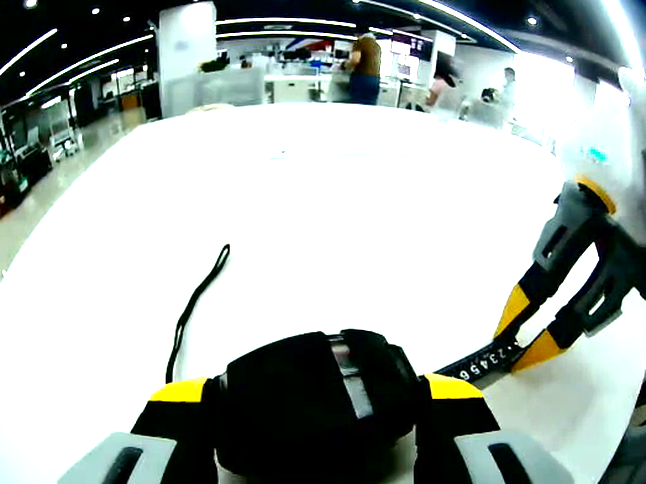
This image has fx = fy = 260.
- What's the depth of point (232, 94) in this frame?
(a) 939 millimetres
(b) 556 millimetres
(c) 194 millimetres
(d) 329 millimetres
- (a) 939 millimetres
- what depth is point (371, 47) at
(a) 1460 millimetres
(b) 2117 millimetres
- (b) 2117 millimetres
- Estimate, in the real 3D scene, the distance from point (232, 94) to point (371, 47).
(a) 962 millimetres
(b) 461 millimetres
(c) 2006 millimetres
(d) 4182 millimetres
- (c) 2006 millimetres
